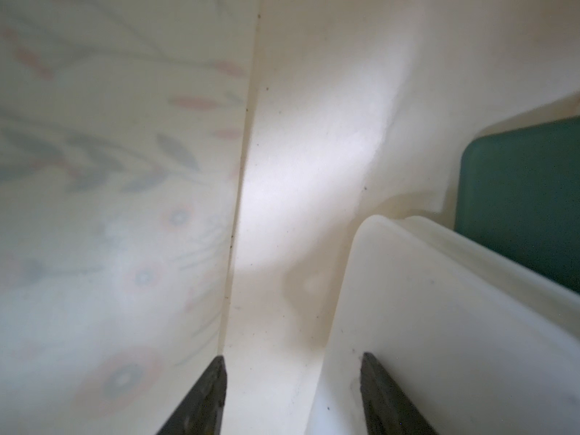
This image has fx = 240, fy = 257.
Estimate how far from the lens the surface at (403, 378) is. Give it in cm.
8.2 cm
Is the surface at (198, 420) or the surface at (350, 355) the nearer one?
The surface at (198, 420)
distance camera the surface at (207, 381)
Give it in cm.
7.7 cm
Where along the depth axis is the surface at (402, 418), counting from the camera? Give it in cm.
6.2 cm
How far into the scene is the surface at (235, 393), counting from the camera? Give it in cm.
16.7 cm
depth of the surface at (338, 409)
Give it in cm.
11.0 cm
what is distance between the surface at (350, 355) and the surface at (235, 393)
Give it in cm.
10.4 cm
